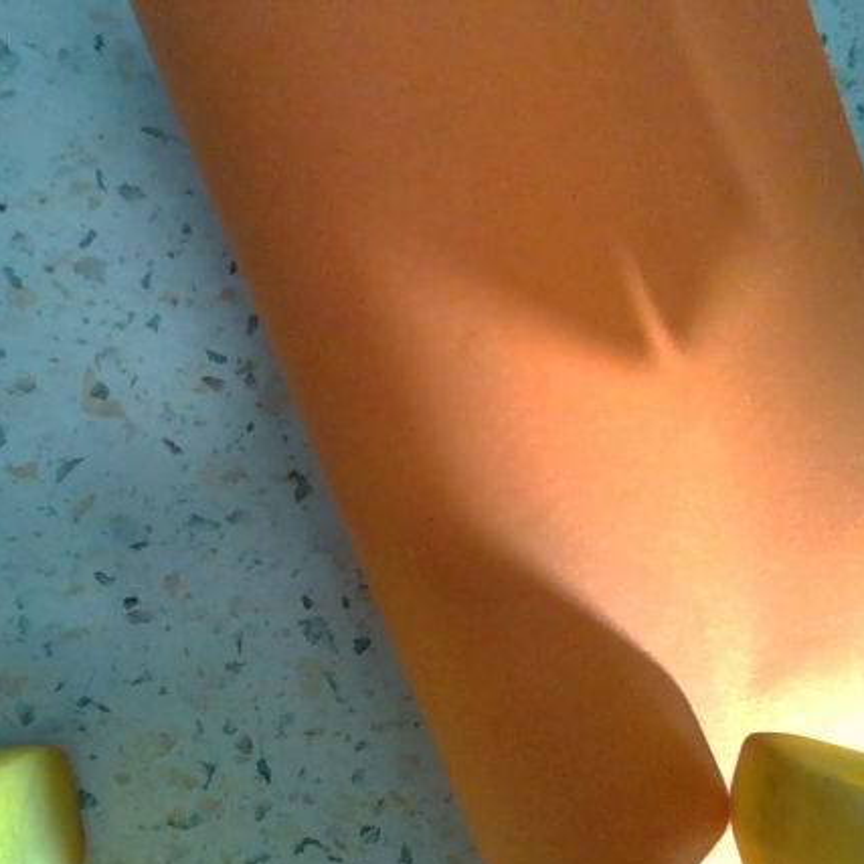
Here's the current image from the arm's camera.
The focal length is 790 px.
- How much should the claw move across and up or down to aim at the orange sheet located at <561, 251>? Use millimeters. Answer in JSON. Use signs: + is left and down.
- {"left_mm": -19, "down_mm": -55}
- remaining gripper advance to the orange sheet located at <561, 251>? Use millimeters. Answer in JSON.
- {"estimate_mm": 29}
